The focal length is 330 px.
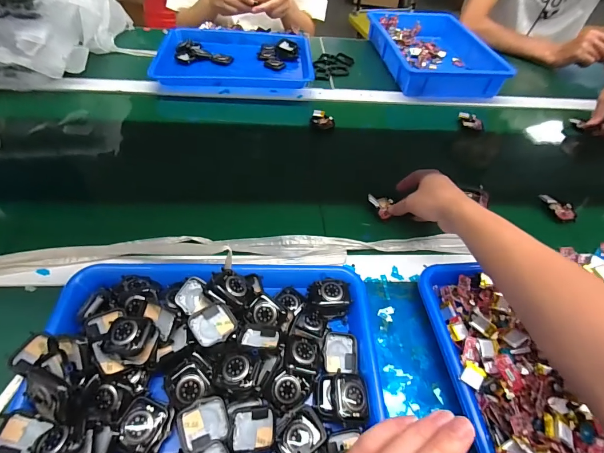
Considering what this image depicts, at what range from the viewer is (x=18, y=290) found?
0.381 m

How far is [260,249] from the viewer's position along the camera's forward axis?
43.4 cm

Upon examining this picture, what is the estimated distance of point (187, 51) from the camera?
72.2 centimetres

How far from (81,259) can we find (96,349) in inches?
5.59

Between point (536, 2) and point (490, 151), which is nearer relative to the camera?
point (536, 2)

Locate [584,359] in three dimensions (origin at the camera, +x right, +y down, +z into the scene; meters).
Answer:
(0.213, 0.100, 0.252)

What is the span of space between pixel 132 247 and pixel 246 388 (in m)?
0.227

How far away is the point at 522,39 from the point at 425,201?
0.764 meters

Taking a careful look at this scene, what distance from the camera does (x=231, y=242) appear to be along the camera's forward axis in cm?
44.3

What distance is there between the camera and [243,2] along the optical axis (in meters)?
0.779

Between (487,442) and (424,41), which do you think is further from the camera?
(424,41)

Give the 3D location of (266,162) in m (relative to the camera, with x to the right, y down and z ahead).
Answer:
(-0.118, -0.212, 1.089)

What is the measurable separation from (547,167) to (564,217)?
860 mm

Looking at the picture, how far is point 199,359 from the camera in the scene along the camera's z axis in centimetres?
32.7

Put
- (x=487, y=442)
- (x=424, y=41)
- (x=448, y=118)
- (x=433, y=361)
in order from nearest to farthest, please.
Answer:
(x=487, y=442) < (x=433, y=361) < (x=448, y=118) < (x=424, y=41)

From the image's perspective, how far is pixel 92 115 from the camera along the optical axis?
0.709 meters

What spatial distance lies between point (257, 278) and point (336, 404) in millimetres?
157

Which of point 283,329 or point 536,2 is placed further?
point 536,2

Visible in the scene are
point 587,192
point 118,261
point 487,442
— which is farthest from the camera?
point 587,192

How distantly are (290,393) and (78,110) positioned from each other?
695 millimetres

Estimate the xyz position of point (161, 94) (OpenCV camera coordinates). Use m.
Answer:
(-0.284, -0.267, 0.667)

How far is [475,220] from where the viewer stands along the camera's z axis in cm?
36.4

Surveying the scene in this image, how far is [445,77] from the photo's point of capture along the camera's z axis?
0.700 m
